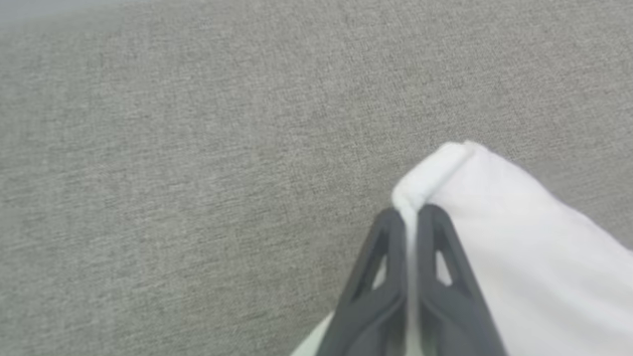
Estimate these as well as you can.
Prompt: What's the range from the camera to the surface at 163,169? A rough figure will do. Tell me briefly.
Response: Approximately 21 cm.

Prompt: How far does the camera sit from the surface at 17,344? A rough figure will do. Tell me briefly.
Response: The depth is 19 cm.

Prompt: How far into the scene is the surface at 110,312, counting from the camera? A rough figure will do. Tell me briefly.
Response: Maybe 19 cm.

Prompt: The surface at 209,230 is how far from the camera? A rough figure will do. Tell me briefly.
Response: The surface at 209,230 sits about 20 cm away.

